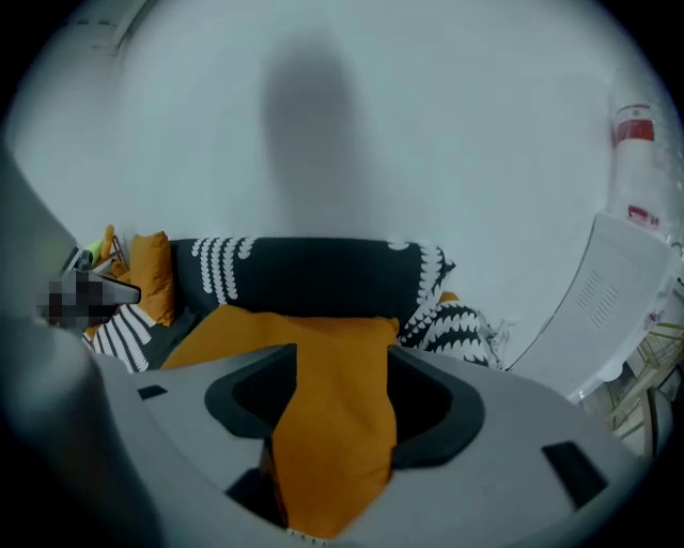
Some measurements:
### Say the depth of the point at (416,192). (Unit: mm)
290 mm.

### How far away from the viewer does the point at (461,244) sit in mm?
314 mm.

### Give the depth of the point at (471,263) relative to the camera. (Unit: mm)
325 mm.

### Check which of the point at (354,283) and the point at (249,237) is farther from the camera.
The point at (249,237).

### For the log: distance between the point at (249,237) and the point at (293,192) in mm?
200 mm.

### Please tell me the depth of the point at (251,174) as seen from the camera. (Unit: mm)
346 mm.

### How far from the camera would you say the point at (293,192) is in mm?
347 mm.

